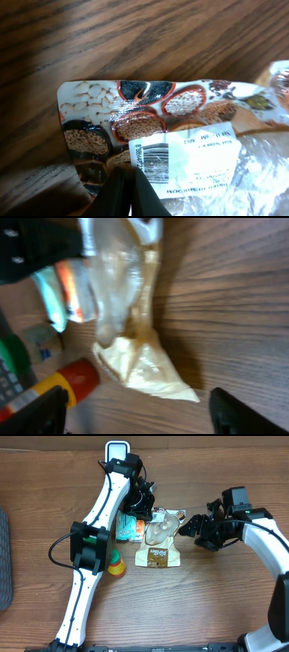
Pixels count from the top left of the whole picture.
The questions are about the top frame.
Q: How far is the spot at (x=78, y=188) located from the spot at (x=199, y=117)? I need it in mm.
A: 70 mm
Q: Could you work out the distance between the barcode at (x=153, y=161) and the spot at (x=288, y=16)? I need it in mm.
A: 130 mm
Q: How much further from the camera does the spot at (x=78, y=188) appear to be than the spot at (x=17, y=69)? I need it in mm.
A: 35 mm
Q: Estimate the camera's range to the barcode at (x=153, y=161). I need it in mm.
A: 90 mm
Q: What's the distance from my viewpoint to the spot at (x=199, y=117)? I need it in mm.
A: 96 mm
